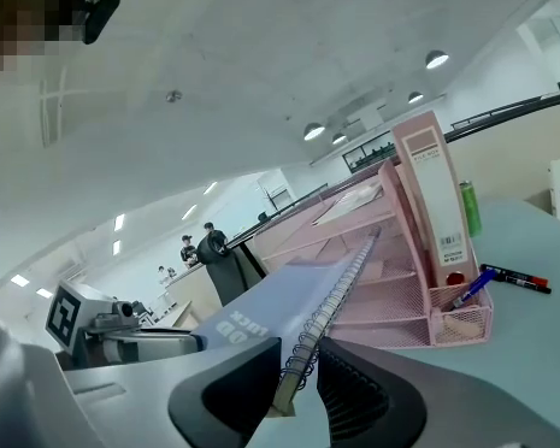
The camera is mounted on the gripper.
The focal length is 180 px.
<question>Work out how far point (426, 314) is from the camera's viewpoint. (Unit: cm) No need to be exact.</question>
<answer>19 centimeters</answer>
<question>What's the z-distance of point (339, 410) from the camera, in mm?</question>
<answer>61 millimeters</answer>
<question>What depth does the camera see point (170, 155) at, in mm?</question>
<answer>2583 millimeters</answer>
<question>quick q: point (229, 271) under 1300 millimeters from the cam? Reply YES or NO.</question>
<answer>YES</answer>
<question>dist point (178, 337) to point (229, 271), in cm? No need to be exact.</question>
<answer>91 centimeters</answer>
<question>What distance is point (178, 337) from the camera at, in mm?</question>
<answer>144 millimeters</answer>
